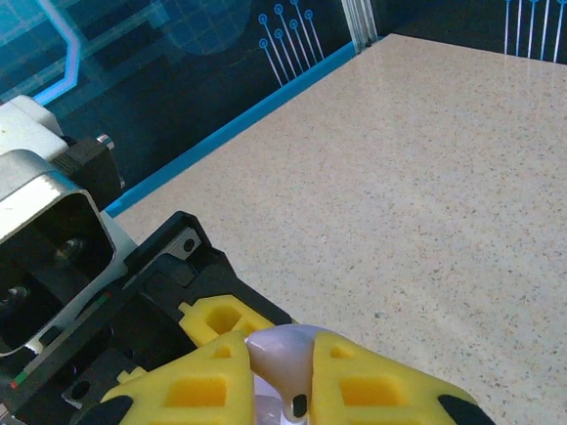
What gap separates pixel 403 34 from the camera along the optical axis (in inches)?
29.43

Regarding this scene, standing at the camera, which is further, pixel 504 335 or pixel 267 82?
pixel 267 82

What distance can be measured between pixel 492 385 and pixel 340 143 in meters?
0.379

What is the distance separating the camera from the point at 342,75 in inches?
28.51

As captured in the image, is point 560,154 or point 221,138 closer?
point 560,154

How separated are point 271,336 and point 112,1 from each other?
0.679m

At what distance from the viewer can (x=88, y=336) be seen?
12.9cm

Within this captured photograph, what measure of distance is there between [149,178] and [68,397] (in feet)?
2.243

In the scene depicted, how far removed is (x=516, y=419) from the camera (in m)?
0.274

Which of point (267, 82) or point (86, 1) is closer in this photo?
point (86, 1)

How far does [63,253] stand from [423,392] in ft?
0.306

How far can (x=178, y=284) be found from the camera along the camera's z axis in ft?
0.456

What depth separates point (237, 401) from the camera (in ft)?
0.202

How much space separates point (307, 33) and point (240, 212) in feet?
1.451

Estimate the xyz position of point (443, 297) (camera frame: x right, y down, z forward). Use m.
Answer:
(0.148, 0.079, 0.356)

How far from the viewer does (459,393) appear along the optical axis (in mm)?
64

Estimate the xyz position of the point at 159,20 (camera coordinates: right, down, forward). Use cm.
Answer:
(-21.0, -32.7, 64.2)

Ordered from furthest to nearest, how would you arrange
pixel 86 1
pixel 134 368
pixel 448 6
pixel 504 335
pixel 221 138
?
pixel 221 138, pixel 448 6, pixel 86 1, pixel 504 335, pixel 134 368

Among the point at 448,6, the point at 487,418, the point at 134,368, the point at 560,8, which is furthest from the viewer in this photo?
the point at 448,6

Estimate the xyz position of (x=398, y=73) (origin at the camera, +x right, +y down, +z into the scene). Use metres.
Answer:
(0.196, -0.237, 0.654)

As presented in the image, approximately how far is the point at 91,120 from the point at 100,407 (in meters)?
0.707

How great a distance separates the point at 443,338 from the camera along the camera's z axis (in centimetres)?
33.1

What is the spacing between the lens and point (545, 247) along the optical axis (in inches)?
13.90
